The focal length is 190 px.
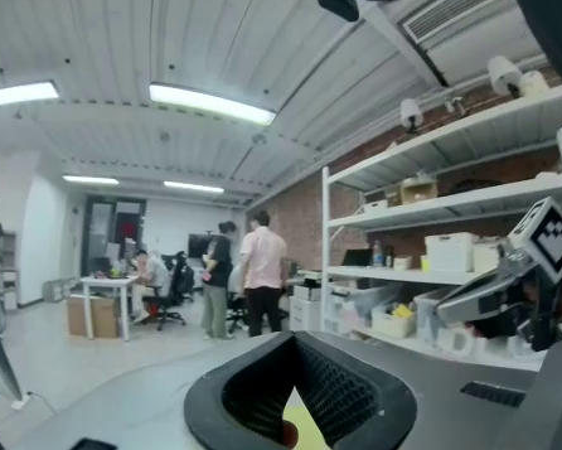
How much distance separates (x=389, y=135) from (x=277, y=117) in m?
1.427

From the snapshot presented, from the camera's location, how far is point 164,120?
2.177 metres

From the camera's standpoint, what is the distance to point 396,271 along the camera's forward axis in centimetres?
112.9

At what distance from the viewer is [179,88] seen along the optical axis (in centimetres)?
137.4

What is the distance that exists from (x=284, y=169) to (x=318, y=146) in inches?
41.70

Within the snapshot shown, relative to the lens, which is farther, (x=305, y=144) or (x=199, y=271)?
(x=199, y=271)

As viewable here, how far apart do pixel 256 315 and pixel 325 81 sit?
261.9 centimetres

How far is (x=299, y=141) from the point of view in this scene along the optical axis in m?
2.926

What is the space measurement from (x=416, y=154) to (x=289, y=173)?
2.947 meters

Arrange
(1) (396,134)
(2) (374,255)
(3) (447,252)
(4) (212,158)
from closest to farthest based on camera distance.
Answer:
(3) (447,252) → (2) (374,255) → (1) (396,134) → (4) (212,158)

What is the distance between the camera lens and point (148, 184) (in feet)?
13.045

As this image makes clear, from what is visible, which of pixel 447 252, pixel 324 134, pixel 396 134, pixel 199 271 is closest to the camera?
pixel 447 252

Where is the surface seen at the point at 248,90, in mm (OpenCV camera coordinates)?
(-364, -1496, 1871)

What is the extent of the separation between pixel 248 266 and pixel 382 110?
2464 mm

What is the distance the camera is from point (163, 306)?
261.4 cm

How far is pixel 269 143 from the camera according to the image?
2.821m

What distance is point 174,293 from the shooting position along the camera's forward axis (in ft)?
8.318

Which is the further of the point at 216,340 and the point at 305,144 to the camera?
the point at 305,144

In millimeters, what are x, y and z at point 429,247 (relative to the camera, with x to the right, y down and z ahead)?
(905, 129, 974)

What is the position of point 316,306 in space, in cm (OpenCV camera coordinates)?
(42.2, 96.9, 210.0)

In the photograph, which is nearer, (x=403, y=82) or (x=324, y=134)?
(x=403, y=82)

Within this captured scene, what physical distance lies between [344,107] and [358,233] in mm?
1579

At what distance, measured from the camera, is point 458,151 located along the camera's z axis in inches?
40.19
